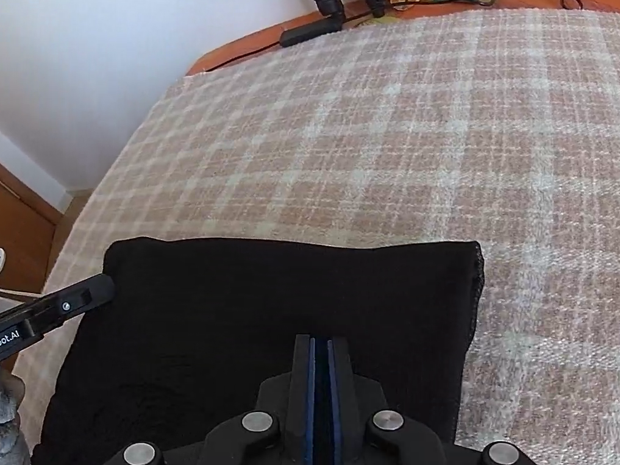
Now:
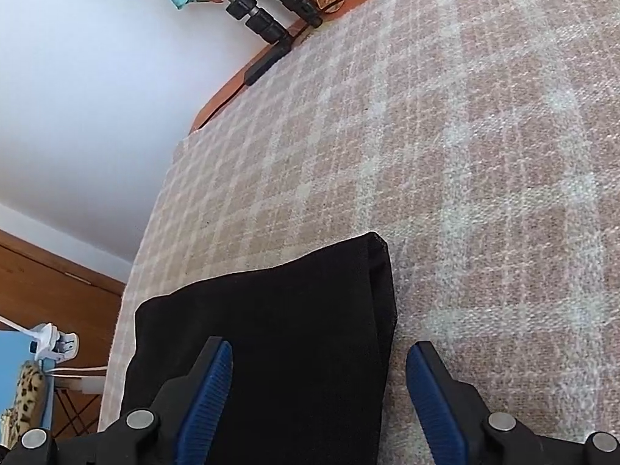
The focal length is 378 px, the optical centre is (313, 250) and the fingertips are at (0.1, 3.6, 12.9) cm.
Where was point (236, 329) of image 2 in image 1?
[280, 300]
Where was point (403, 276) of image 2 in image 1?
[481, 293]
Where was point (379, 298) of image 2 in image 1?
[471, 309]
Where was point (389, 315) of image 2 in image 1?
[476, 327]
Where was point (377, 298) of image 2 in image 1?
[471, 309]
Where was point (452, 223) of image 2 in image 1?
[534, 259]
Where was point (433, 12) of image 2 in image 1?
[522, 58]
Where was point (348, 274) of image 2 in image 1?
[456, 278]
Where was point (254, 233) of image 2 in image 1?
[288, 202]
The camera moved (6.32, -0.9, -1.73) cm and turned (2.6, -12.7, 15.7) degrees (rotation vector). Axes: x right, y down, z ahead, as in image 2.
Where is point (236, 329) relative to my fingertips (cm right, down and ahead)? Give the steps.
Match in image 1: (280, 300)
Lens distortion: small
With the camera's turn undone = (280, 300) rotated by (-2.6, 12.7, -15.7) degrees = (381, 314)
Shift in x = 381 - 236 = 145 px
Pixels from centre = 381 - 313 = 68 px
Depth = (focal length * move right - pixels from centre * move ahead) / shift = (378 * 6.32 - 68 * (-1.73)) / 145 = (2388.96 - (-117.64)) / 145 = 2506.6 / 145 = 17.3 cm
Right of the camera = (x - centre x) * depth / focal length = (236 - 313) * 17.3 / 378 = -3.5 cm
Down from the camera = (y - centre y) * depth / focal length = (329 - 250) * 17.3 / 378 = 3.6 cm
Offset = (right, down, depth) - fingertips = (-3.5, 3.6, 17.3) - (0.1, 3.6, 12.9) = (-3.6, 0.0, 4.4) cm
Would closing now pinch that exact spot? no
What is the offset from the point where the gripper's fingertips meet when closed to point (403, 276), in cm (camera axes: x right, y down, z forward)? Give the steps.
Match in image 1: (481, 293)
Lens distortion: noticeable, but triangulation still works here
With the camera's turn undone = (481, 293) rotated by (-2.6, 12.7, -15.7) degrees = (603, 251)
Shift in x = 603 - 403 = 200 px
Pixels from centre = 603 - 313 = 290 px
Depth = (focal length * move right - pixels from centre * move ahead) / shift = (378 * 6.32 - 290 * (-1.73)) / 200 = (2388.96 - (-501.7)) / 200 = 2890.66 / 200 = 14.5 cm
Right of the camera = (x - centre x) * depth / focal length = (403 - 313) * 14.5 / 378 = 3.5 cm
Down from the camera = (y - centre y) * depth / focal length = (276 - 250) * 14.5 / 378 = 1.0 cm
Offset = (right, down, depth) - fingertips = (3.5, 1.0, 14.5) - (0.1, 3.6, 12.9) = (3.4, -2.6, 1.6) cm
Would closing now pinch that exact spot? no
